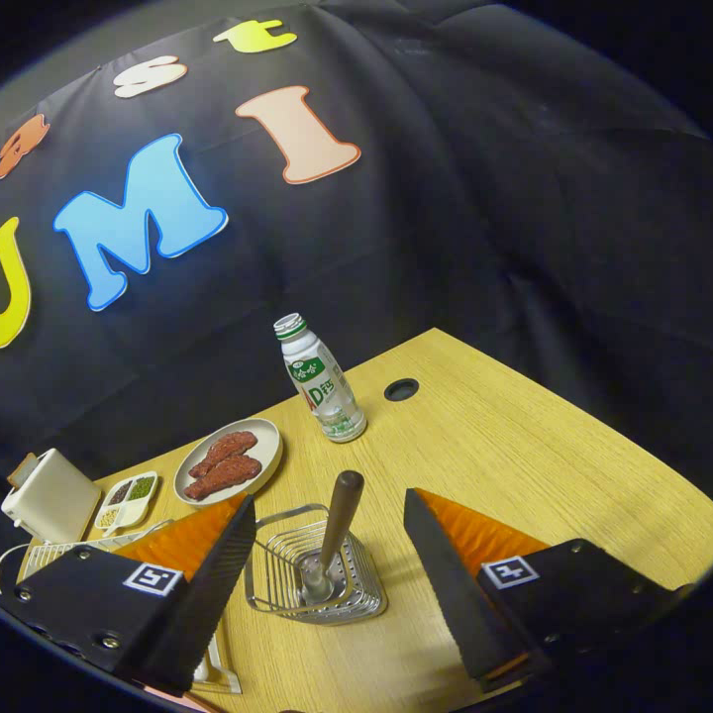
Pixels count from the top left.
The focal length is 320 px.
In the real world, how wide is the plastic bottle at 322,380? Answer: About 2.5 inches across.
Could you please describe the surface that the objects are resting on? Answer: The objects are resting on a light wood-grain tabletop.
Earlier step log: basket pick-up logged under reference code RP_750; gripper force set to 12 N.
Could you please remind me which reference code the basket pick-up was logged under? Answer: The basket pick-up was logged under reference code RP_750.
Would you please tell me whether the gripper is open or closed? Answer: It is open.
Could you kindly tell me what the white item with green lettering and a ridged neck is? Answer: It is a drink bottle.
